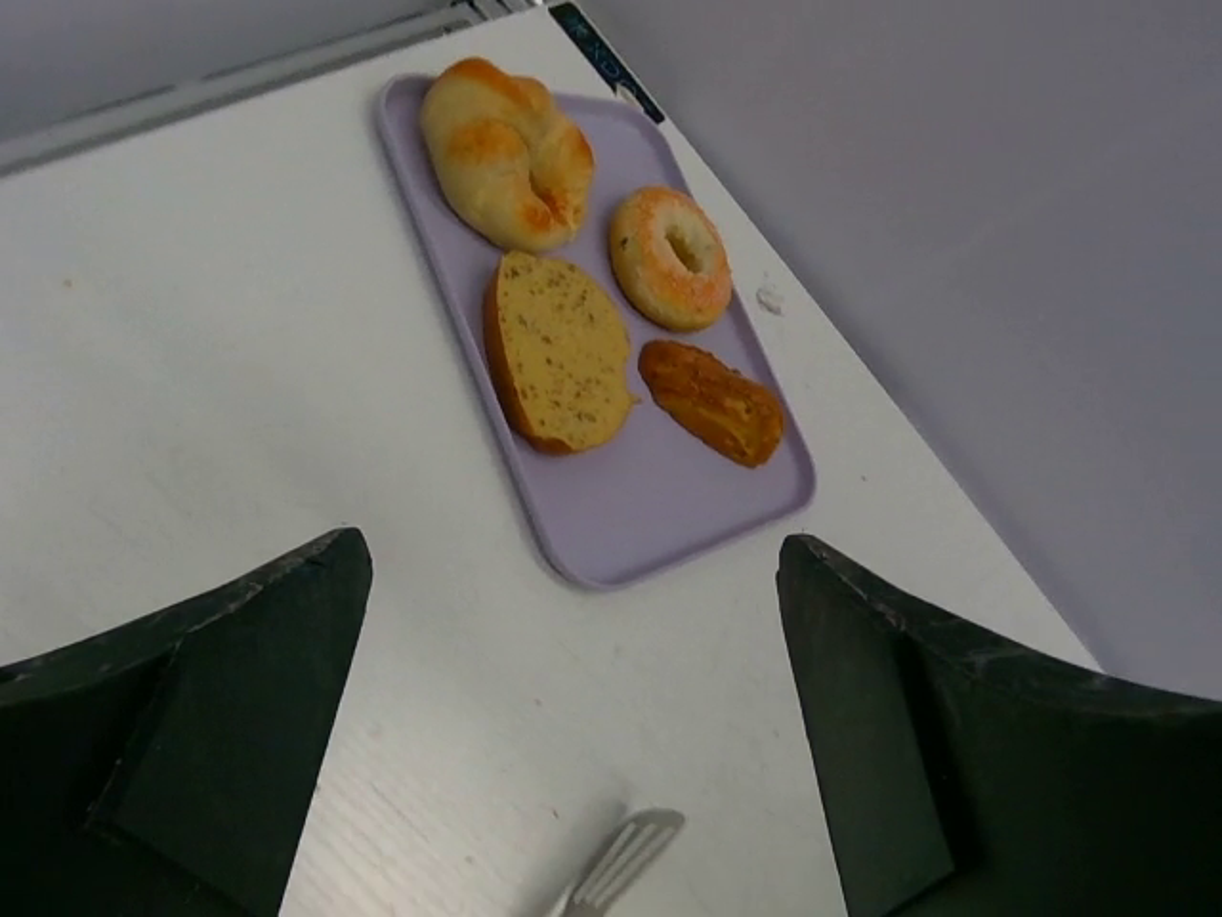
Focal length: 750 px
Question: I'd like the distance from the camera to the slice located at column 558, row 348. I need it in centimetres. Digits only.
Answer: 38.5

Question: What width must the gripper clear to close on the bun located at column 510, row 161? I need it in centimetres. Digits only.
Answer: 10.9

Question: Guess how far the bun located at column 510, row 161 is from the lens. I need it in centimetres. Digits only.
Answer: 39.8

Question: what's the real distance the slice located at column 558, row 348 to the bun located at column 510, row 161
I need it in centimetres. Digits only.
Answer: 10.6

